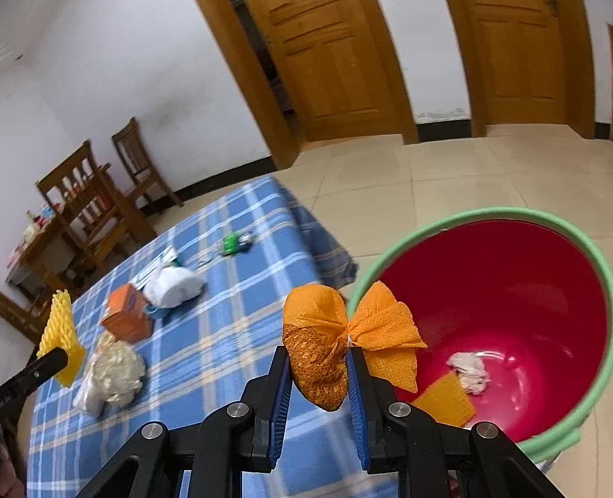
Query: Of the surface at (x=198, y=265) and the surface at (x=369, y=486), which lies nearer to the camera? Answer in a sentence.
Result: Out of the surface at (x=198, y=265) and the surface at (x=369, y=486), closest to the camera is the surface at (x=369, y=486).
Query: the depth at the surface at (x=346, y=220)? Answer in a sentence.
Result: The surface at (x=346, y=220) has a depth from the camera of 127.4 centimetres.
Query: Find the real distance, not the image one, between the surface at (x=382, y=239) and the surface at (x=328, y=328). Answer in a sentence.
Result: The real-world distance between the surface at (x=382, y=239) and the surface at (x=328, y=328) is approximately 102.7 centimetres.
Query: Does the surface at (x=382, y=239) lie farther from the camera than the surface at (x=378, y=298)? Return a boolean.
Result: true
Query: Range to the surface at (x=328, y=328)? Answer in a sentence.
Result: The range from the camera to the surface at (x=328, y=328) is 11.6 centimetres.
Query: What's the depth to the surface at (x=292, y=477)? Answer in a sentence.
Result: Relative to the camera, the surface at (x=292, y=477) sits at a depth of 12.5 centimetres.
